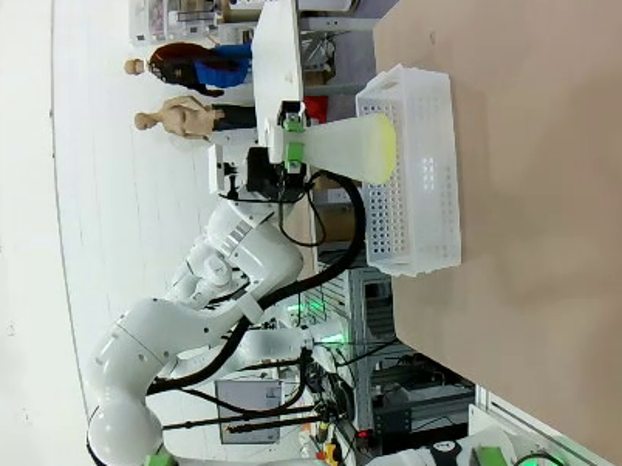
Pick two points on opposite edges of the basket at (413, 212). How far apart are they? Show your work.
Actual span ≈ 28.2 cm
Edge pixels: (402, 65), (415, 275)
Span in pixels = √((415 − 402)² + (275 − 65)²) = 210 px
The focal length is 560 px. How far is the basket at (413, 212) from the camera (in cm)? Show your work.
Depth = focal length × actual span / span in pixels = 560 × 28.2 / 210 = 75.2 cm
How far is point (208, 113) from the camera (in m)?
4.478
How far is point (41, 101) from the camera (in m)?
4.157
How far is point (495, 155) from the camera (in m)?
0.623
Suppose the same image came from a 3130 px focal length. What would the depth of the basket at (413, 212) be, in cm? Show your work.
Depth = focal length × actual span / span in pixels = 3130 × 28.2 / 210 = 420.3 cm
